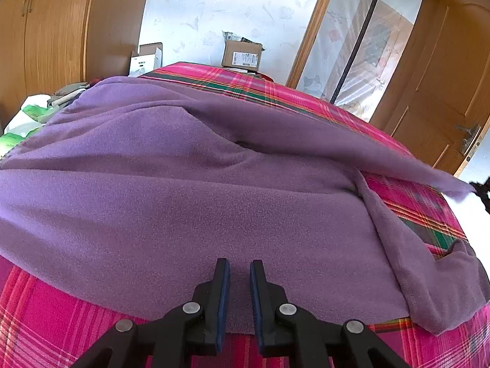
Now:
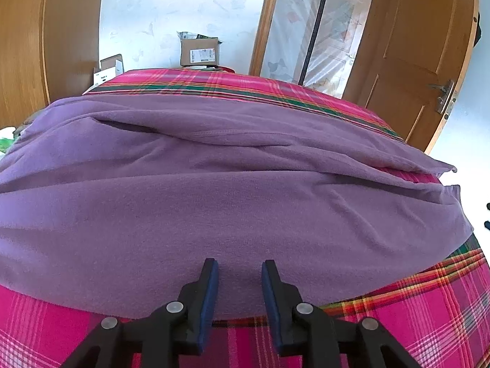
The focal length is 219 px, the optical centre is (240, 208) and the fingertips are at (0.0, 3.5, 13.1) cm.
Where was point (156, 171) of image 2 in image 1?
[255, 183]
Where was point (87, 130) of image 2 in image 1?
[180, 122]
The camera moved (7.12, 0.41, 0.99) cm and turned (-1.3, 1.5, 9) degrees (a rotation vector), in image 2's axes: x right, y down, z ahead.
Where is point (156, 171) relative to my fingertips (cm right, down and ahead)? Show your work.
Same point in image 1: (255, 183)
Lens distortion: small
Corrected for the turn = (255, 183) rotated by (1.3, -1.5, -9) degrees = (245, 176)
Parallax in x = 245 - 156 = 89 px
Pixels from centre = 245 - 240 = 5 px
Depth = (focal length × move right - pixels from centre × move ahead) / parallax = (219 × 7.12 - 5 × 0.99) / 89 = (1559.28 - 4.95) / 89 = 1554.33 / 89 = 17.5 cm
Right of the camera ≈ -7.1 cm
Down from the camera ≈ -3.1 cm
Offset = (right, down, depth) - fingertips = (-7.1, -3.1, 17.5) - (0.0, 3.5, 13.1) = (-7.1, -6.6, 4.4) cm
Between the fingers? no
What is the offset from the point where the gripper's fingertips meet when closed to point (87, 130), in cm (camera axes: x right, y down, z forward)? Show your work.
Same point in image 1: (180, 122)
Lens distortion: too large to triangulate
Depth ≈ 14.9 cm
Right of the camera ≈ -13.4 cm
Down from the camera ≈ -6.8 cm
Offset = (right, down, depth) - fingertips = (-13.4, -6.8, 14.9) - (0.0, 3.5, 13.1) = (-13.4, -10.3, 1.8) cm
Between the fingers? no
